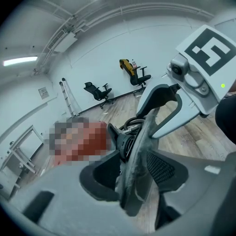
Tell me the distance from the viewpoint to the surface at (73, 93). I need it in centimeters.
315.7 cm
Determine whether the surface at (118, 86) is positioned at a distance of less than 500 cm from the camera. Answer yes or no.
yes
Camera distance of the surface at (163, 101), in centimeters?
13.0 cm
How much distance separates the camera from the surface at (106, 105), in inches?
100.0 in
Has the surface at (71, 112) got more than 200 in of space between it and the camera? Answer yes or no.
no
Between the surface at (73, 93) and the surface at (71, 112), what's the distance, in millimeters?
994 mm
